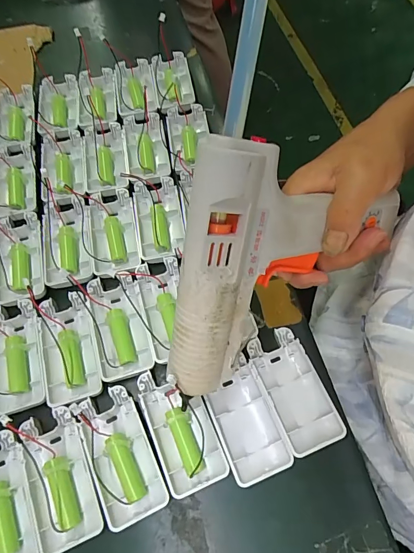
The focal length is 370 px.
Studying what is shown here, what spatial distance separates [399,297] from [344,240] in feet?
0.18

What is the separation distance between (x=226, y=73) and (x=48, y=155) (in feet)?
2.86

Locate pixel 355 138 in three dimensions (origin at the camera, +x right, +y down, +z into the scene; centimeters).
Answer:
(10.4, -9.6, 26.0)

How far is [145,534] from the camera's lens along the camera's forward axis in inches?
10.45

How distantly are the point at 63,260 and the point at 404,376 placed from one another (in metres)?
0.31

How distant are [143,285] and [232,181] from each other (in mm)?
168

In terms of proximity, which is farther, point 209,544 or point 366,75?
point 366,75

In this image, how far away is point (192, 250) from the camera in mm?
226

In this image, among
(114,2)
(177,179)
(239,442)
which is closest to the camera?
(239,442)

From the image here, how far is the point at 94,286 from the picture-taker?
33.9cm

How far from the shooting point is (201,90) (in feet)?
1.49

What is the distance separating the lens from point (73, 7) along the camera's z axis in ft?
1.71

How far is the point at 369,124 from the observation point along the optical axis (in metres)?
0.27

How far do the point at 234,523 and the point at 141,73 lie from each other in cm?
47.3

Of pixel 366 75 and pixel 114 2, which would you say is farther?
pixel 366 75

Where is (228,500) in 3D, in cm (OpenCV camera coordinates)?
(1.6, 16.6, 27.0)

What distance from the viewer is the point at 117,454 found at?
0.908 ft

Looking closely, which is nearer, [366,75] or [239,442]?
[239,442]

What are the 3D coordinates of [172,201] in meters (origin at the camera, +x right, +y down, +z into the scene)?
(-0.036, -0.077, 0.388)

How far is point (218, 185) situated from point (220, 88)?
107.0 cm

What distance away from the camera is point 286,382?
30.4 cm

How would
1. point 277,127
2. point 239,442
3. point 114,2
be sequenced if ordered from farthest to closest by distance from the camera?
point 277,127
point 114,2
point 239,442

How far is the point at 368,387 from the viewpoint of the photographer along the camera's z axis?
1.042 ft
